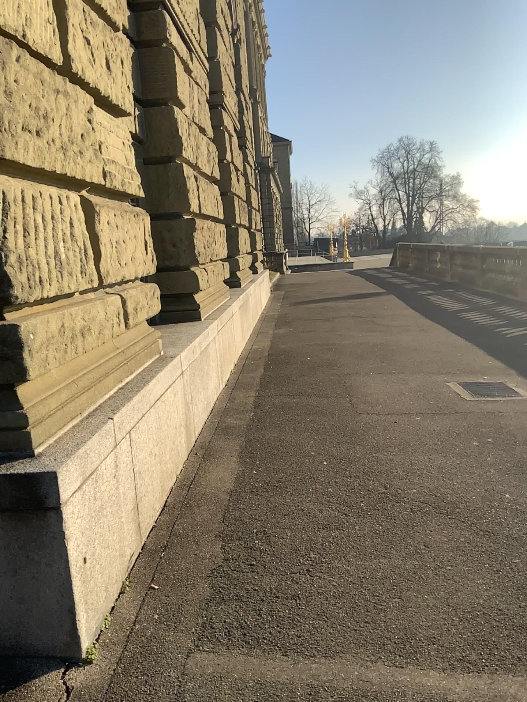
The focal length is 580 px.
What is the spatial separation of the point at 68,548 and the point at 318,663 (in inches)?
38.0

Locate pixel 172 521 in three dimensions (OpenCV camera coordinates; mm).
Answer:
(-479, 953, 3135)

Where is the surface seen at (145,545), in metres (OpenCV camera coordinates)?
(-0.58, 1.01, 2.92)

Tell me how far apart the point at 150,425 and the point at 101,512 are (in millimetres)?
810

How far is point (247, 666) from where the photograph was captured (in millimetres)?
2037

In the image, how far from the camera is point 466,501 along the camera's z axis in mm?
3213

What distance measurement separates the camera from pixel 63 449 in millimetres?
2230

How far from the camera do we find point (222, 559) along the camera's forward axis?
108 inches

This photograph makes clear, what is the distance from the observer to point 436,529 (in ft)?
9.63

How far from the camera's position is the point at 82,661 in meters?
2.08

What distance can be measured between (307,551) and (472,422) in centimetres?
227

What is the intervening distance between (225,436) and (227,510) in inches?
50.9

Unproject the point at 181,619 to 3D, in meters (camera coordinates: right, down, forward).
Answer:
(-0.32, 1.09, 2.31)

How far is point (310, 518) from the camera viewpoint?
3.12 metres

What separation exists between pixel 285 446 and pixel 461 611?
2.02 meters

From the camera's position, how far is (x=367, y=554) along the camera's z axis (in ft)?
8.98

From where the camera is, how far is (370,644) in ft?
7.03
